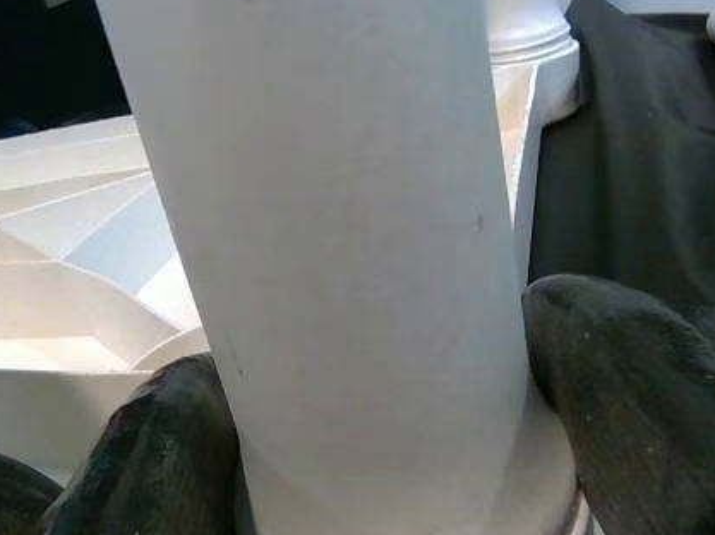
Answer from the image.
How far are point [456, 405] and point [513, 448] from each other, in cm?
1.1 cm.
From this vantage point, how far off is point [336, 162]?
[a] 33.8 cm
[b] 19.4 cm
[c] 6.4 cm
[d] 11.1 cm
[c] 6.4 cm
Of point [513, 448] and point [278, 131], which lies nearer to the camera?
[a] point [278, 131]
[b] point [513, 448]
[a] point [278, 131]
